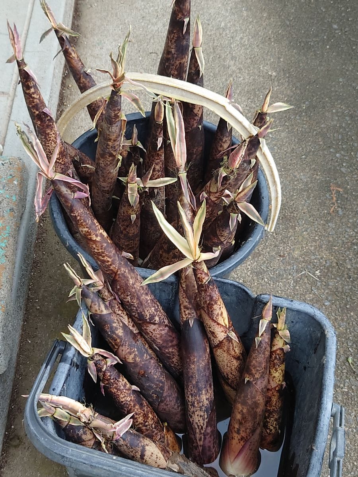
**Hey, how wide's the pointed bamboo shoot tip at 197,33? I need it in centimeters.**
around 1.2 cm

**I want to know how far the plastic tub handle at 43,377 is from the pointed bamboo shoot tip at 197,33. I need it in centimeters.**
around 52.0 cm

